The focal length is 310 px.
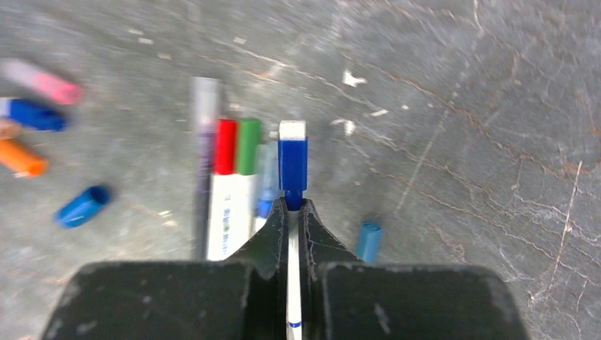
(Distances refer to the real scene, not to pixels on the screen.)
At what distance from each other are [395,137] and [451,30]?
0.06 meters

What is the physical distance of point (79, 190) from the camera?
0.665ft

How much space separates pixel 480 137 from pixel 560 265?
0.280 feet

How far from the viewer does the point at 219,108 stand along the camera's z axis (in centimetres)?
17.2

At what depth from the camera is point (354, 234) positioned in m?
0.18

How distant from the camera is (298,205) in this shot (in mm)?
132

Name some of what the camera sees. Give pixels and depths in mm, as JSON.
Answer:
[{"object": "light blue cap", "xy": [368, 241], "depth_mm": 171}]

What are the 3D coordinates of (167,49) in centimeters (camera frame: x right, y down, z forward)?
(-7.4, -6.8, 17.1)

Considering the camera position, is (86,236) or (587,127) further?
(86,236)

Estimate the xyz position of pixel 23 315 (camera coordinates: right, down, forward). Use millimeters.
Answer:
(-216, 113, 239)

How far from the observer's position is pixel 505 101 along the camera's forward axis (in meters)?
0.15

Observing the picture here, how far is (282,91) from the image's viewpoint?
16.6 centimetres

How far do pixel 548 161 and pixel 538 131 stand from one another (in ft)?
0.06

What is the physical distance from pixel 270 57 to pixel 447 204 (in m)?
0.12

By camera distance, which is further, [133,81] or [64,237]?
[64,237]

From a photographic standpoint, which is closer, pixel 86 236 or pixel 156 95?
pixel 156 95

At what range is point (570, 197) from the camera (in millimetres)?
157

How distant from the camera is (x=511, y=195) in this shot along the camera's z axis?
0.528 ft
